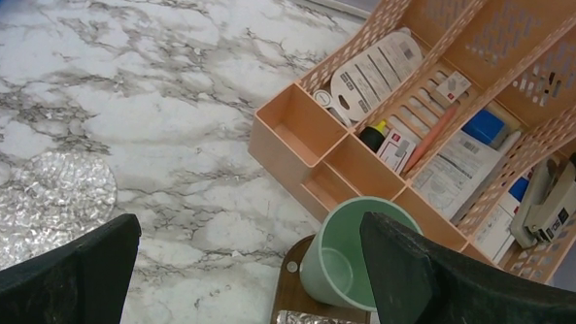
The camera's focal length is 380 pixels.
the smooth mint green plastic cup distance (gripper tips): 275 mm
